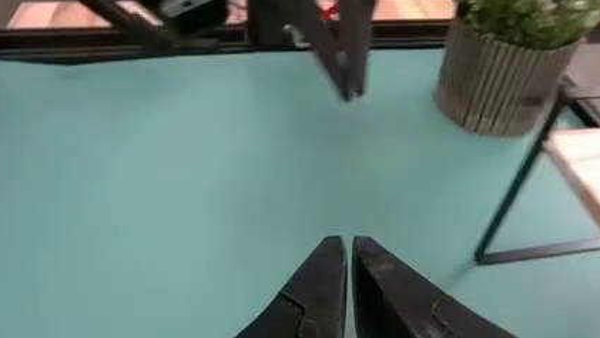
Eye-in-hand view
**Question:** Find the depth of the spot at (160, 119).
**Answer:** The camera is separated from the spot at (160, 119) by 0.520 meters.

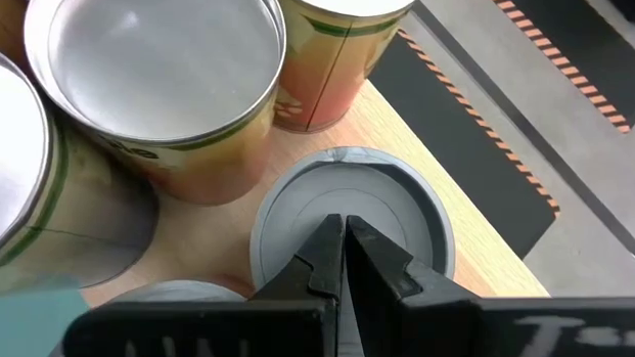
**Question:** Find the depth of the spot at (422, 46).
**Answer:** The camera is separated from the spot at (422, 46) by 1.475 meters.

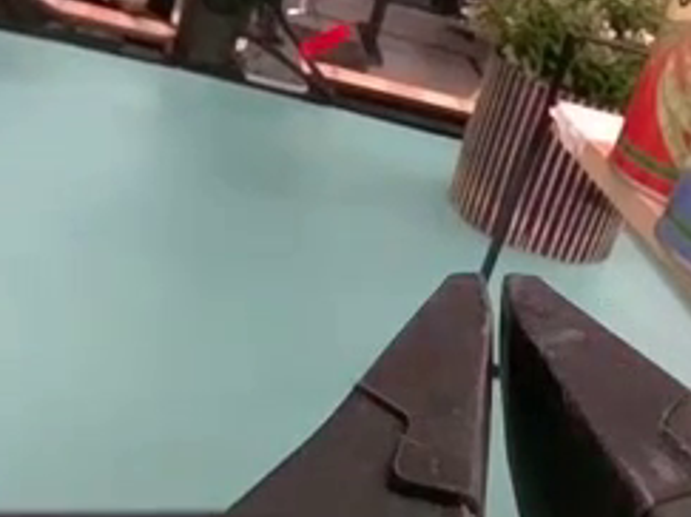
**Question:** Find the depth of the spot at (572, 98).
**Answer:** The camera is separated from the spot at (572, 98) by 0.591 meters.

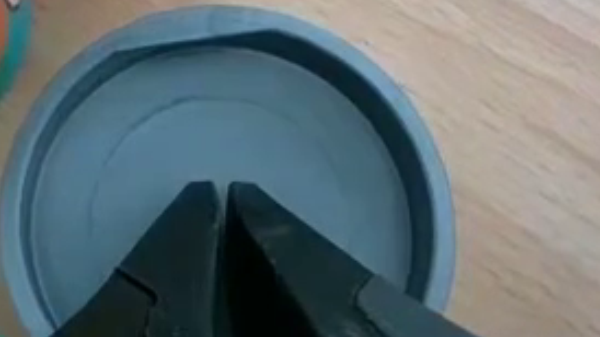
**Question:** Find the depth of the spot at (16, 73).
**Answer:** The camera is separated from the spot at (16, 73) by 0.134 meters.

